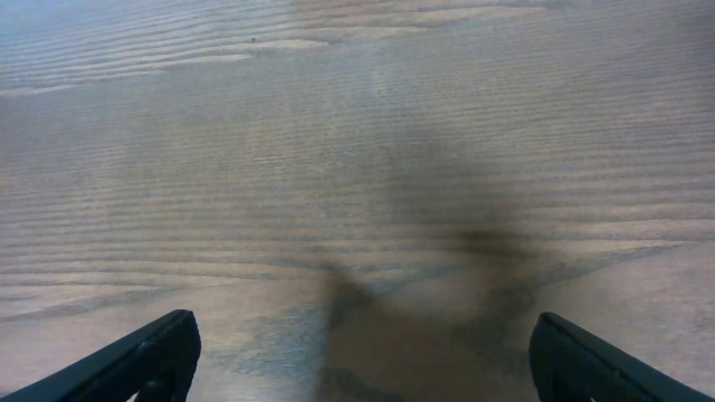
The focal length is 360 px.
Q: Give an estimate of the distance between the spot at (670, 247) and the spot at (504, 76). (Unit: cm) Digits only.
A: 13.2
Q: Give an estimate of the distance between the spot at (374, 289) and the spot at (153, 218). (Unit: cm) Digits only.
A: 14.7
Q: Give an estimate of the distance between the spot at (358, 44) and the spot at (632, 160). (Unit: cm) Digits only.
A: 19.2
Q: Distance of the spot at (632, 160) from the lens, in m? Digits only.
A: 0.191
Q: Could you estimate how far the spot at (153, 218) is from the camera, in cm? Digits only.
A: 22.5
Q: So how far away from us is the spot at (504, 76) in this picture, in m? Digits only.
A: 0.233
